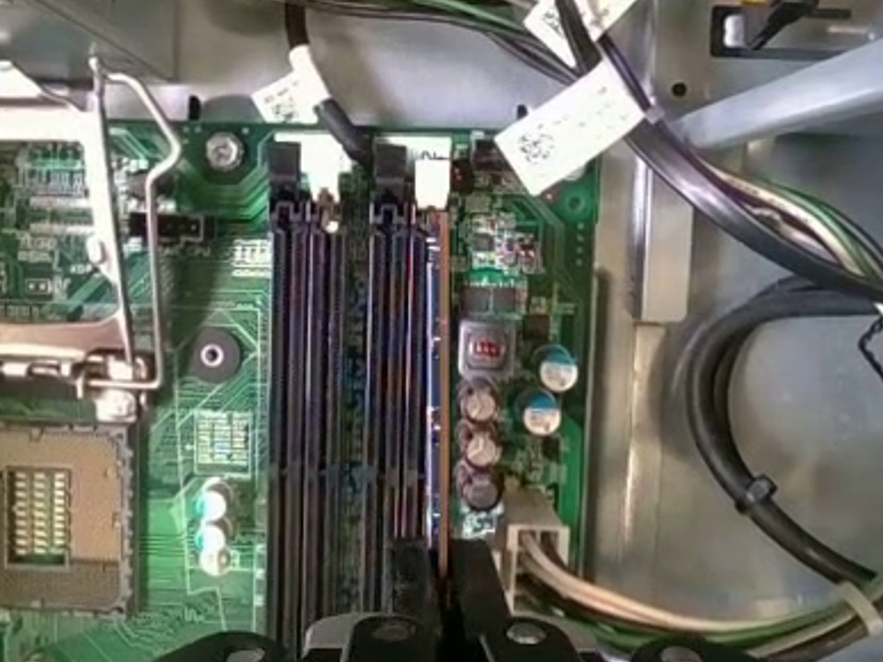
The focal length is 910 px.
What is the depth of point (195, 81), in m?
0.201
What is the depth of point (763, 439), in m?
0.207
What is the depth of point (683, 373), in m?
0.204
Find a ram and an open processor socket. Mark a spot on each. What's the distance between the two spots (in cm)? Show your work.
Ram: at (443, 393), depth: about 18.7 cm
Open processor socket: at (46, 519), depth: about 19.8 cm
Gap in the image plane: about 9.1 cm
Depth gap = 19.8 - 18.7 = 1.1 cm
Total distance = sqrt(gap in the image plane^2 + depth gap^2) = sqrt(9.1^2 + 1.1^2) = 9.2 cm
